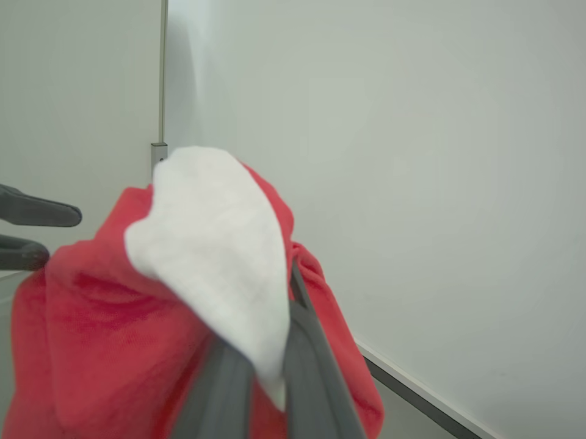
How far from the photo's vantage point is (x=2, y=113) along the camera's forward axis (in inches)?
20.41

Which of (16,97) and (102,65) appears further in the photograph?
(102,65)

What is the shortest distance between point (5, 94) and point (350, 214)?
72.1 centimetres

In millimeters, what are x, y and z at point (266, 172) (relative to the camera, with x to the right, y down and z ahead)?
(-77, -132, 857)

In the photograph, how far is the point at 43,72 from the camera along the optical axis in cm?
55.2

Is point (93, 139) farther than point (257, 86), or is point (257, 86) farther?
point (257, 86)

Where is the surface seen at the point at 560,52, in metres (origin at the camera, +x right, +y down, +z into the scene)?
(0.380, -0.238, 0.439)

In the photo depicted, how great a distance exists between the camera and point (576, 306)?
476mm

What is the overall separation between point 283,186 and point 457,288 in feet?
1.550

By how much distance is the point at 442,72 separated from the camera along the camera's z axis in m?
0.541

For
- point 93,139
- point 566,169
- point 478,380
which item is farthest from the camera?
point 93,139

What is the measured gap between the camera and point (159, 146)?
80.6 centimetres

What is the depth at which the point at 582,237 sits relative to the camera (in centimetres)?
46.0

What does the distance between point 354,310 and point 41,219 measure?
2.354 ft

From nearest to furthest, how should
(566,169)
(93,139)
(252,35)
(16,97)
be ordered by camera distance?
(566,169) → (16,97) → (93,139) → (252,35)

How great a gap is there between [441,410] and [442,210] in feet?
1.465

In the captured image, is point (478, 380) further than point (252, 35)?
No

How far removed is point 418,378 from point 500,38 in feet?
2.234

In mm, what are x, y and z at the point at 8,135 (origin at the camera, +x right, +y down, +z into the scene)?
(-546, -165, 538)

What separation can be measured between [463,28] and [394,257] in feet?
1.403

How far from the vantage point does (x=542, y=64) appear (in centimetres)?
45.5

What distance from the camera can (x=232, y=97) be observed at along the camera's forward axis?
888 mm

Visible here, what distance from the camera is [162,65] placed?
2.264ft
